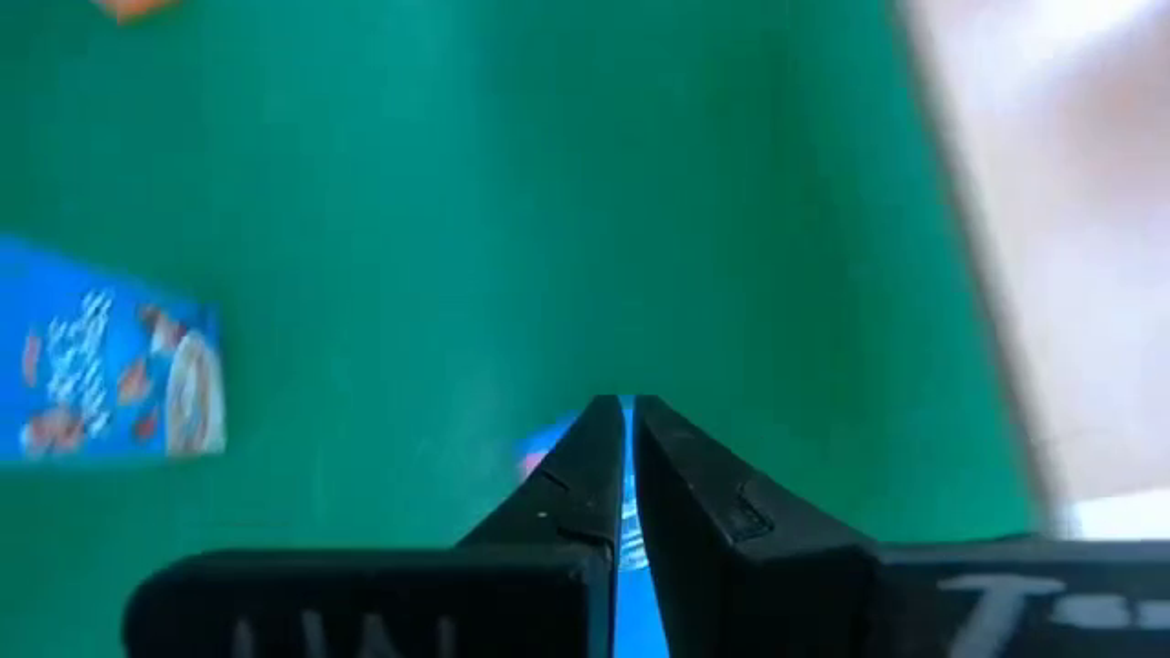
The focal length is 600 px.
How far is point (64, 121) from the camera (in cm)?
33.2
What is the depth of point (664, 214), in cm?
31.7
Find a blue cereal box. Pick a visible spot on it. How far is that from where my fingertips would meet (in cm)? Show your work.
Where the fingertips would meet: pixel (640, 429), depth ≈ 10.9 cm
Blue cereal box: pixel (112, 381), depth ≈ 22.6 cm
Forward = object depth - fingertip depth = 22.6 - 10.9 = 11.7 cm
Right of the fingertips ≈ -19.1 cm
Down from the fingertips ≈ 0.2 cm
Straight-line distance = √(forward² + right² + down²) = √(11.7² + (-19.1)² + 0.2²) = 22.4 cm
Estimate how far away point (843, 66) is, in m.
0.332
